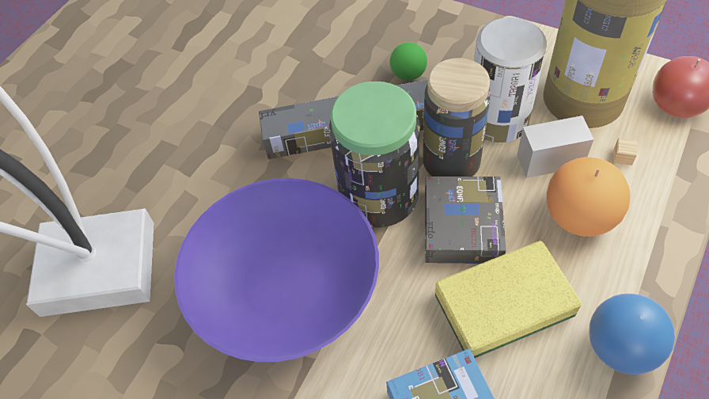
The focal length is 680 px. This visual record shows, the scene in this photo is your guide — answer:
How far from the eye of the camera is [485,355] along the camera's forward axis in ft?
1.976

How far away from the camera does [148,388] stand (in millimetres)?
607

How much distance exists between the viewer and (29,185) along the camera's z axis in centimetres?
56.9

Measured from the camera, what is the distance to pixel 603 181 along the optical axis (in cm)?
61.2

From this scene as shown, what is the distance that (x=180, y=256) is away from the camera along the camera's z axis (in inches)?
24.70

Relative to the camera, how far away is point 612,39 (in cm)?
62.5

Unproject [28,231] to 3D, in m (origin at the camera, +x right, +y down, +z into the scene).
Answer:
(-0.260, 0.025, 0.541)

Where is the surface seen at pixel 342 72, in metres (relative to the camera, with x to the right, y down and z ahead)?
(-0.014, -0.150, 0.801)

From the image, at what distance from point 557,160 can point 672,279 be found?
6.10 inches

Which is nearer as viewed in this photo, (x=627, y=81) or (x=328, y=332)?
(x=328, y=332)

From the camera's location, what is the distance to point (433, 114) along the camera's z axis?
62.4cm

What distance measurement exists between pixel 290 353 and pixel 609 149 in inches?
15.55

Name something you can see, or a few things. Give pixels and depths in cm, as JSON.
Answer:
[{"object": "bowl", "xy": [276, 270], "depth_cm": 65.9}, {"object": "can", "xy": [510, 74], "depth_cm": 63.6}, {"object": "ball", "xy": [631, 333], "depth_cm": 53.9}]

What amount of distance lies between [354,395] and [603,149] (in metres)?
0.365

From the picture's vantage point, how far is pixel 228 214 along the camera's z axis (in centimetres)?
66.6

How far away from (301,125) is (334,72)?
117 millimetres

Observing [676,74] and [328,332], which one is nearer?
[328,332]

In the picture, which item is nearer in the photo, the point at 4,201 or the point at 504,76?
the point at 504,76
